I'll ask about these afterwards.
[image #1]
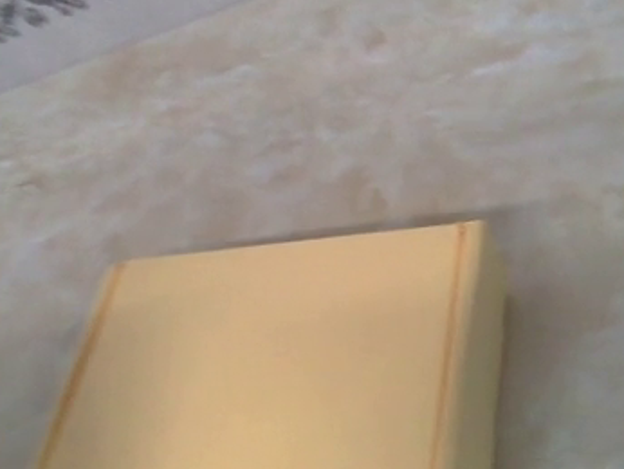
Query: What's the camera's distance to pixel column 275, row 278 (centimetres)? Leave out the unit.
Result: 24.5
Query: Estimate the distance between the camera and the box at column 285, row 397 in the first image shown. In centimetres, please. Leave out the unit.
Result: 21.3
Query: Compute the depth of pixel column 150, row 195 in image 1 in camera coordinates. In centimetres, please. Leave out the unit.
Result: 37.9
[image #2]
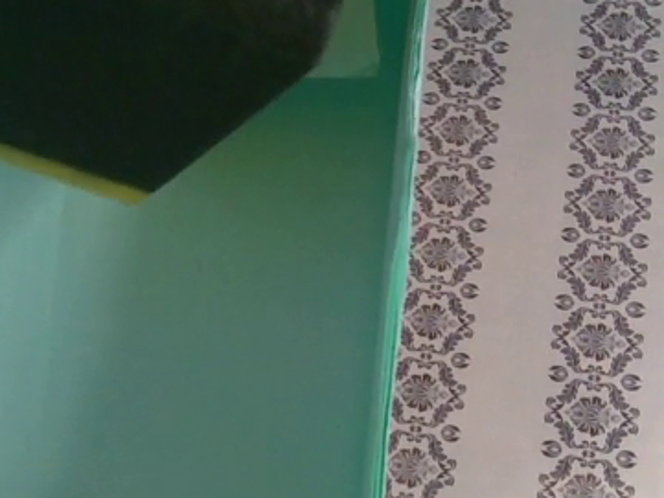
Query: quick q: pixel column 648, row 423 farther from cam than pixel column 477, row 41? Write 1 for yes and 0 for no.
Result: 0
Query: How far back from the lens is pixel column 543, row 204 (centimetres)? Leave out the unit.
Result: 61.4
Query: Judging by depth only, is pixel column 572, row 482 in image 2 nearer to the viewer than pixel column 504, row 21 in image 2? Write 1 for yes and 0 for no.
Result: 1
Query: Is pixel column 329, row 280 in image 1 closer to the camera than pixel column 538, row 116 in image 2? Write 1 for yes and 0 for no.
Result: 1
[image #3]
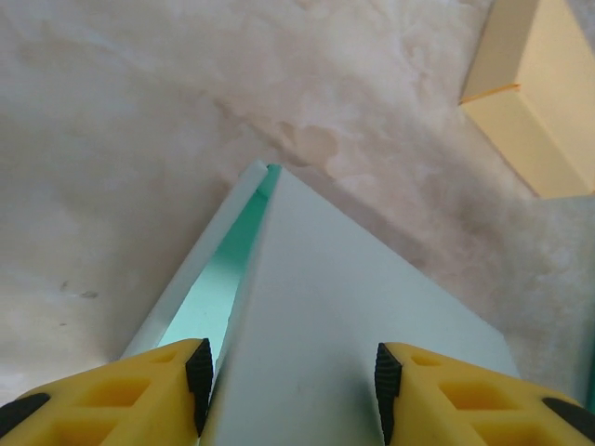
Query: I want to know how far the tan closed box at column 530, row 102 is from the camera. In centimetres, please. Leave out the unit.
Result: 24.8
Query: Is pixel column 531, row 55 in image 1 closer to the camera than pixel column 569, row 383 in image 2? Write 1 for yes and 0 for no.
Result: 1
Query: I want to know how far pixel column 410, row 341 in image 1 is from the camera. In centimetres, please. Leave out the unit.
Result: 20.6
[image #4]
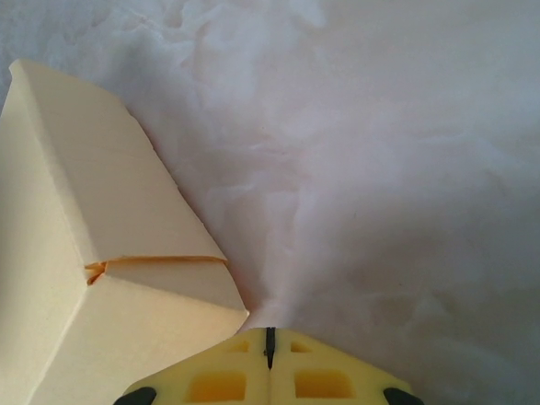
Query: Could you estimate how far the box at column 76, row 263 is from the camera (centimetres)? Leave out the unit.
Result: 8.1
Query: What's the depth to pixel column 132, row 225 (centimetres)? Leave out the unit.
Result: 9.3
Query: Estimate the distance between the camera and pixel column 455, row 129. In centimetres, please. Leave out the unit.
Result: 7.6
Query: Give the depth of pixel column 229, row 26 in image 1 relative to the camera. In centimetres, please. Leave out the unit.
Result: 45.0
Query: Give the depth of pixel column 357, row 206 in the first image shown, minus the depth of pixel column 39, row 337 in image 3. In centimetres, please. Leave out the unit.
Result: 17.3
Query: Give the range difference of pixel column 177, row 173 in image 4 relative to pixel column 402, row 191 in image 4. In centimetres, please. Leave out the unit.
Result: 5.3
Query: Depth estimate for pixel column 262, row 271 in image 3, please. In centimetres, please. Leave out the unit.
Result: 10.0
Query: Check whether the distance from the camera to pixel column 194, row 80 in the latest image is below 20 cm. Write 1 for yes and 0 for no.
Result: 1
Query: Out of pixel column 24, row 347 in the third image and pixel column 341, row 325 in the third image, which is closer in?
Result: pixel column 341, row 325 in the third image
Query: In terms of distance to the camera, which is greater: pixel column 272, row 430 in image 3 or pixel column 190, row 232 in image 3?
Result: pixel column 190, row 232 in image 3
